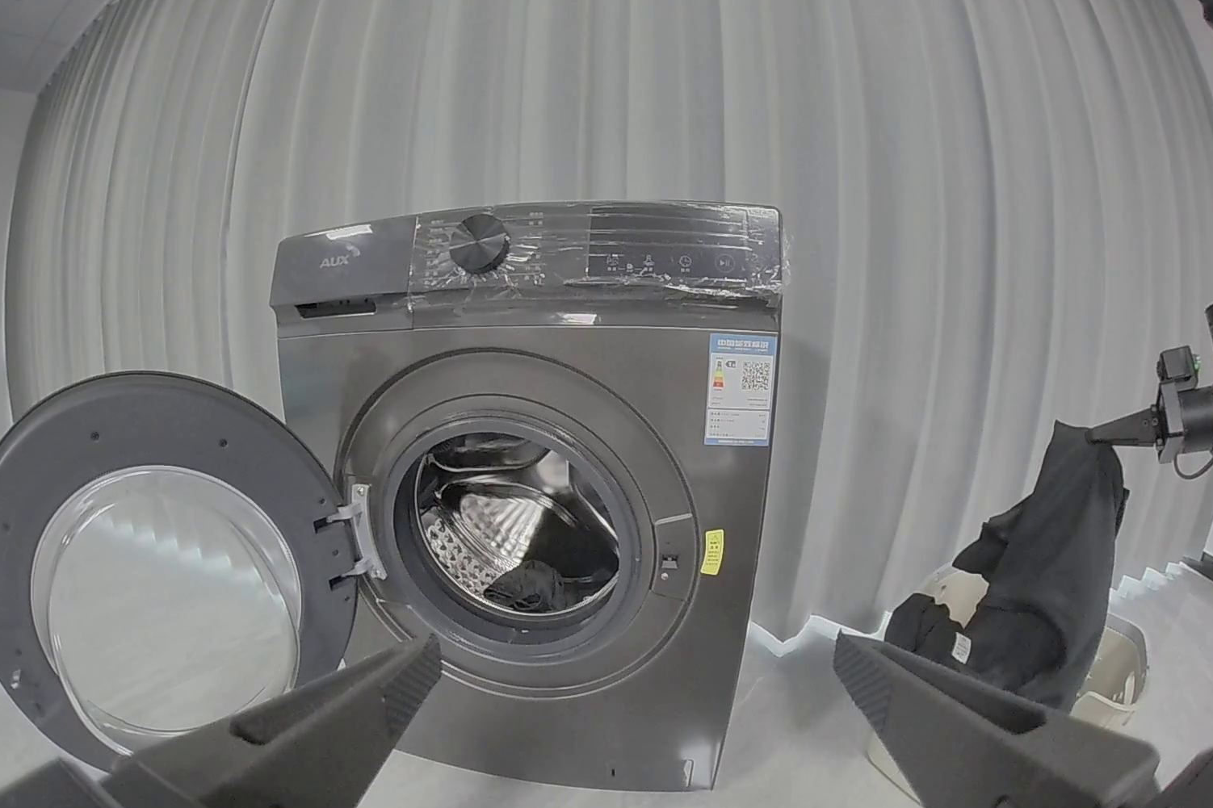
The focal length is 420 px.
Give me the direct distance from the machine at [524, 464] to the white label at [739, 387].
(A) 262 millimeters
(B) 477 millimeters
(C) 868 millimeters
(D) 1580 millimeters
B
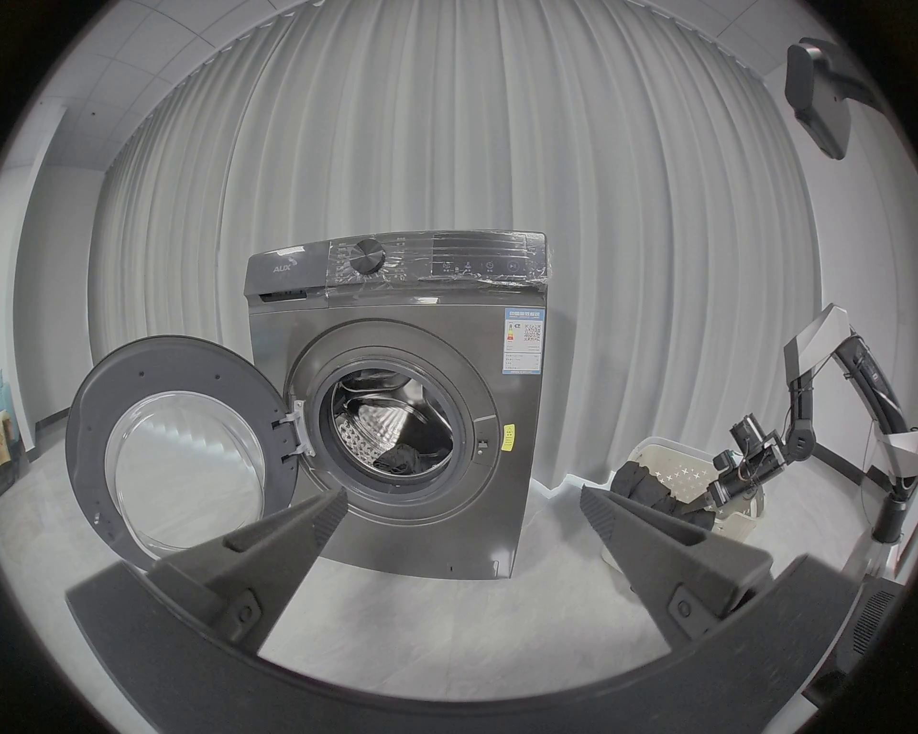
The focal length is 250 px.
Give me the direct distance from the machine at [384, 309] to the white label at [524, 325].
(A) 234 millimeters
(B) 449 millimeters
A
